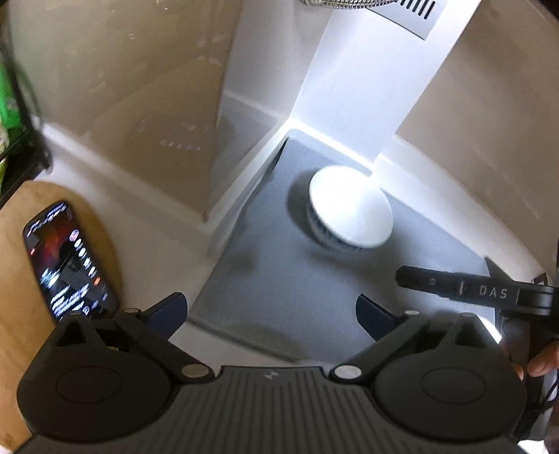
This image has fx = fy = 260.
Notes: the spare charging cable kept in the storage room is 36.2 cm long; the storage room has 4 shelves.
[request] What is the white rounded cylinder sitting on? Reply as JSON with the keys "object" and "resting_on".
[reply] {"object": "white rounded cylinder", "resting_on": "grey mat"}
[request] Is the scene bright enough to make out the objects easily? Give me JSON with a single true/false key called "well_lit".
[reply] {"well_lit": true}
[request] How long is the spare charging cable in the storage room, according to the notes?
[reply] The spare charging cable is 36.2 cm long.
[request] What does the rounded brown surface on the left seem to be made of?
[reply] Wood, by the look of it
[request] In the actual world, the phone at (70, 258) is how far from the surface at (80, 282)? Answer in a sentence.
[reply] The distance is about 0.033 m.
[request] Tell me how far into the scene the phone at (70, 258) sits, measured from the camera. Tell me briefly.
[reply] Somewhere near 0.213 m.
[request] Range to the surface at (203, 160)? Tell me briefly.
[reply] 0.168 m.
